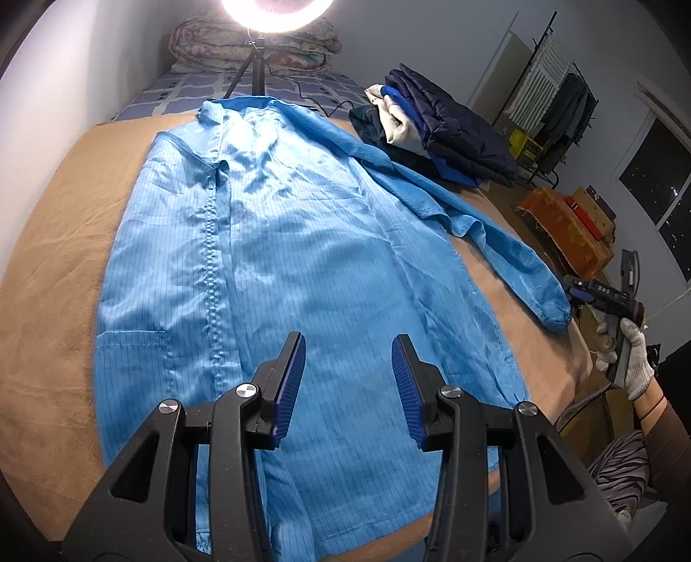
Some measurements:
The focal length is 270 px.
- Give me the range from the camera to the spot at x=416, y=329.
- Estimated at 10.7 in.
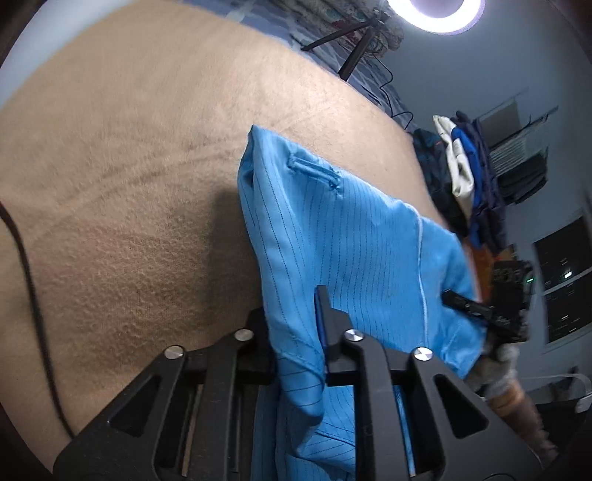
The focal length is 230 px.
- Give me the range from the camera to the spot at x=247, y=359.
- Estimated at 2.8 in.
